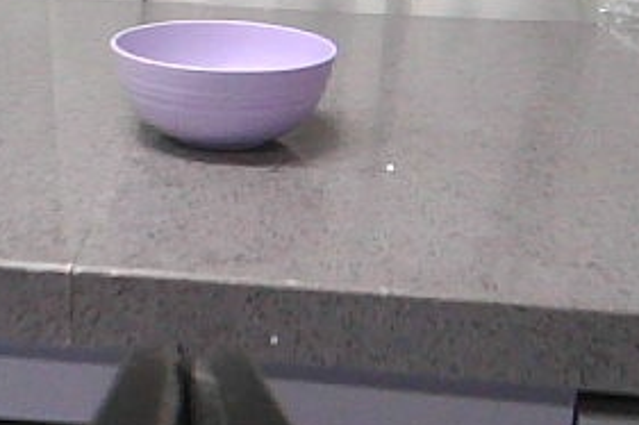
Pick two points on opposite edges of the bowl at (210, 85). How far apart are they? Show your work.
True size ≈ 11.4 cm
Endpoints: (123, 85), (326, 85)
Size in the image = 326 - 123 = 203 px
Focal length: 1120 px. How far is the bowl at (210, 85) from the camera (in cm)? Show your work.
Distance from the camera = focal length · true size / size in the image = 1120 · 11.4 / 203 = 62.9 cm
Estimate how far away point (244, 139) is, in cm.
63.0
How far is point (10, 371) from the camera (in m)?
0.521
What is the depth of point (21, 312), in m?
0.499
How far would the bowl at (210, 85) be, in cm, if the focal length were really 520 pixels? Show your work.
Distance from the camera = focal length · true size / size in the image = 520 · 11.4 / 203 = 29.2 cm
